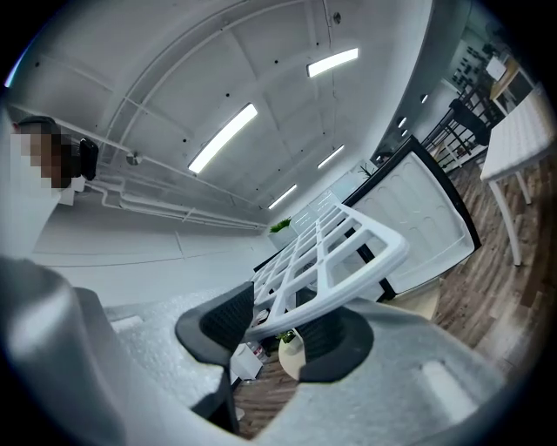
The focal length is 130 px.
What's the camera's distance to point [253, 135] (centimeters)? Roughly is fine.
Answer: ~270 centimeters
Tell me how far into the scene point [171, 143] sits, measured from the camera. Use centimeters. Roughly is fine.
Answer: ~170 centimeters
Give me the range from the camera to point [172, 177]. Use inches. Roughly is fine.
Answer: ~86 inches
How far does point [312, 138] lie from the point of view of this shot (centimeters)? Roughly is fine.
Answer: ~395 centimeters
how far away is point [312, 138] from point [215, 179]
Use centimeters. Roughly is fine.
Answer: ~340 centimeters
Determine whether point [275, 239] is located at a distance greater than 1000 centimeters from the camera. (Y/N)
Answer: N
